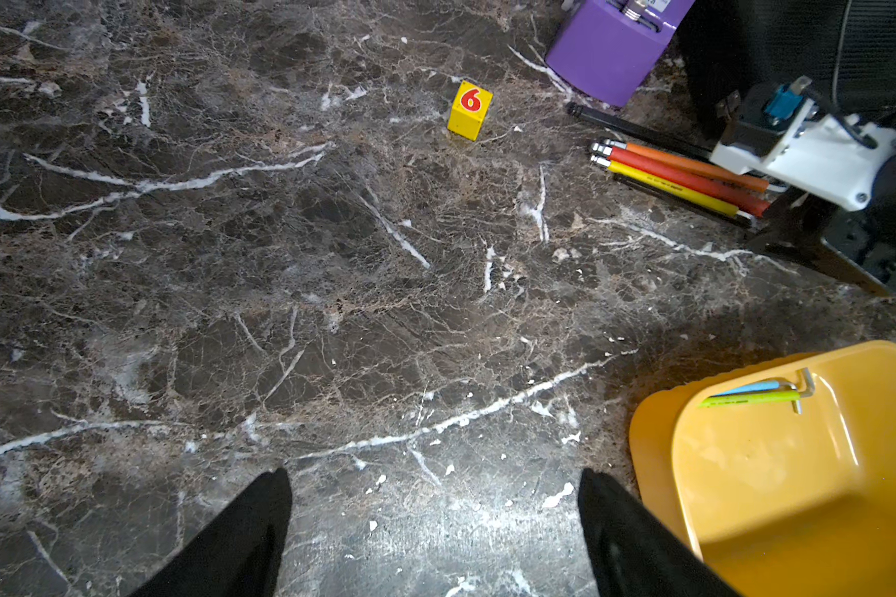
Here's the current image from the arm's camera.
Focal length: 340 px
do i go right to grab the green hex key at pixel [746, 400]? Write 1 for yes and 0 for no.
Answer:
1
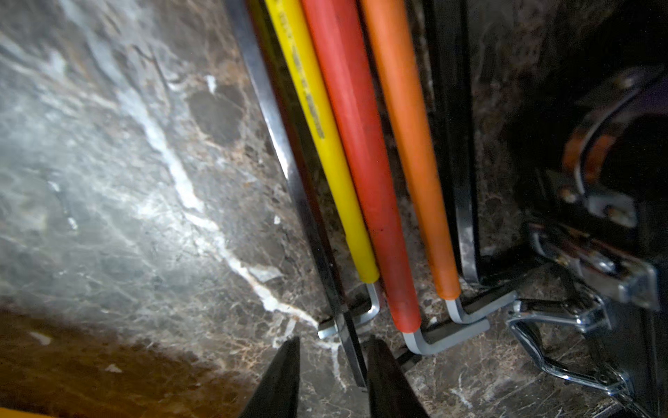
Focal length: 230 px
do i go right to grab the thin bare-steel hex key at pixel [288, 169]? Write 1 for yes and 0 for no.
Answer:
0
